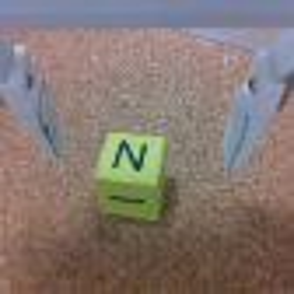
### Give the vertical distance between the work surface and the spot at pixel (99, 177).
About 3.3 centimetres.

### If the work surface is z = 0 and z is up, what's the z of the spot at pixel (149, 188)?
About 2.9 centimetres.

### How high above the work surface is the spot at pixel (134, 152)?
About 3.3 centimetres.

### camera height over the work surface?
About 18.4 centimetres.

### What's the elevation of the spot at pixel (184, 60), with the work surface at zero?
About 0.0 centimetres.

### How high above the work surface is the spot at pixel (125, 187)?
About 2.8 centimetres.

